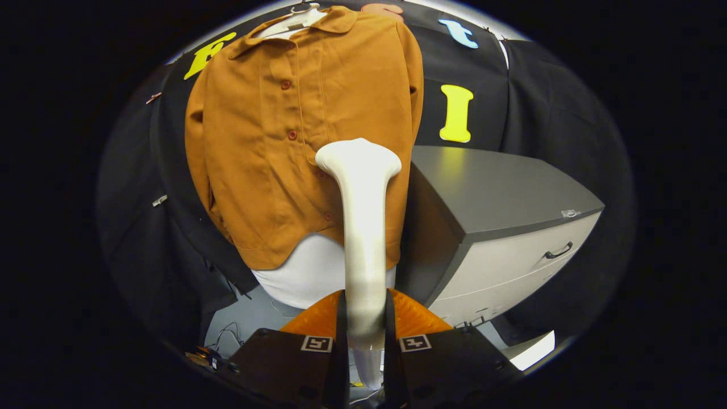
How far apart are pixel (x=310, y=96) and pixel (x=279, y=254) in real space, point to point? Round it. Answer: ~32 cm
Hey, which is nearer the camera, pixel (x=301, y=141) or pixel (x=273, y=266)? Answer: pixel (x=301, y=141)
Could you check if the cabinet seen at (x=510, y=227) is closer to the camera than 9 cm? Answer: no
